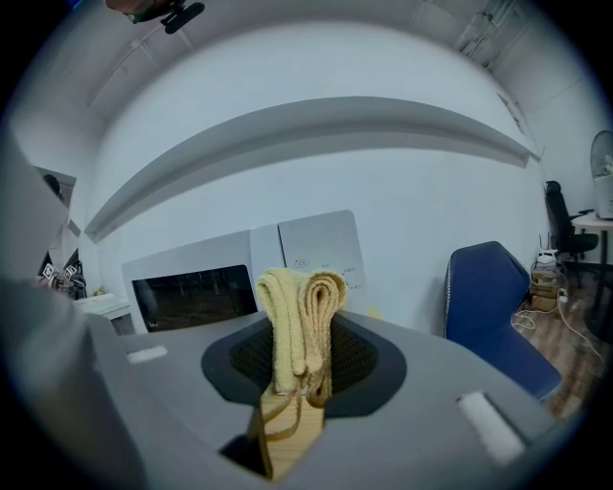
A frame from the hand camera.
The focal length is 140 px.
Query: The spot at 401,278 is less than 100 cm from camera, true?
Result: Yes
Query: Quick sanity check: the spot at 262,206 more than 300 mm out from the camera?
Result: Yes
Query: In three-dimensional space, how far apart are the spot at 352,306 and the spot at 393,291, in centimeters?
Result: 53.8 cm
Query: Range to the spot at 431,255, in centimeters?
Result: 54.4 cm
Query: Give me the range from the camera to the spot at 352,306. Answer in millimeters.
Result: 146 mm
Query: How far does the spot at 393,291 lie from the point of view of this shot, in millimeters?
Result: 552 mm
